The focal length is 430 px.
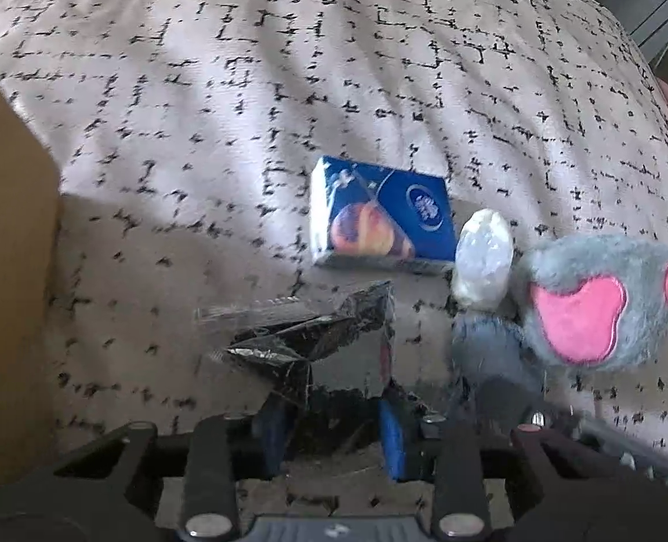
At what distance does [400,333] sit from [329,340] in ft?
0.243

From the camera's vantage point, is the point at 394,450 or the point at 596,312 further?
the point at 596,312

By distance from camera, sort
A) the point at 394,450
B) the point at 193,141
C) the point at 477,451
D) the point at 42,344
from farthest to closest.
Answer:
the point at 193,141, the point at 42,344, the point at 394,450, the point at 477,451

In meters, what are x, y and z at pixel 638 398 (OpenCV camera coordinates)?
(0.200, 0.080, 0.223)

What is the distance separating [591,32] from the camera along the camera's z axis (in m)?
0.345

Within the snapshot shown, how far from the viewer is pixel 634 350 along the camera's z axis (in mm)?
160

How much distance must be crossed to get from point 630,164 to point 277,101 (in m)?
0.276

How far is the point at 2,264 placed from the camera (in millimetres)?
120

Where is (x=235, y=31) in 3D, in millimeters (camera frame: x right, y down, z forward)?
(-64, -159, 249)

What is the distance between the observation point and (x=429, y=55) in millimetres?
279

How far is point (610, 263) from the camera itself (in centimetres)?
16.6

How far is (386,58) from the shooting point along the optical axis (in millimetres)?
269

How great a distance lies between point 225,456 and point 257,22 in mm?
274

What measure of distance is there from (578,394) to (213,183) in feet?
0.777

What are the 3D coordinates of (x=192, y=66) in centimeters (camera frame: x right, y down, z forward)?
(-8.7, -12.7, 23.6)

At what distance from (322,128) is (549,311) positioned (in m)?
0.155

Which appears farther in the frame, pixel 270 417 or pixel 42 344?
pixel 42 344

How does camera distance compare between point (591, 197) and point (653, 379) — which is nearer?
point (653, 379)

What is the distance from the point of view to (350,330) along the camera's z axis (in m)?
0.145

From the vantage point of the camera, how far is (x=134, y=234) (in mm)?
190

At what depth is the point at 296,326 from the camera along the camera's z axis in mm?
144

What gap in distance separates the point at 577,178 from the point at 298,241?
0.208 meters

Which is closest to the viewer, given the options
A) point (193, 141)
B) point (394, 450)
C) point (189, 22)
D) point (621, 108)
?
point (394, 450)
